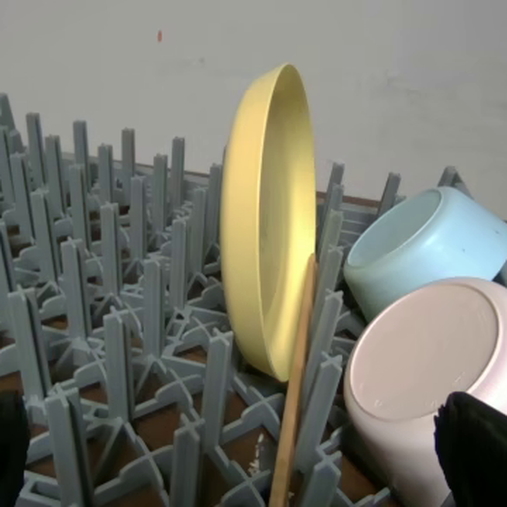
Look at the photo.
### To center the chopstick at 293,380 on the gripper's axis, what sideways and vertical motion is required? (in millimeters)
34 mm right, 104 mm down

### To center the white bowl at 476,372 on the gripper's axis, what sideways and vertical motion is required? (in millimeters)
103 mm right, 56 mm down

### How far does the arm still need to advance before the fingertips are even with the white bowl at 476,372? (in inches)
3.1 in

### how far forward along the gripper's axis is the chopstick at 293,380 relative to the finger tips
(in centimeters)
12.8 cm

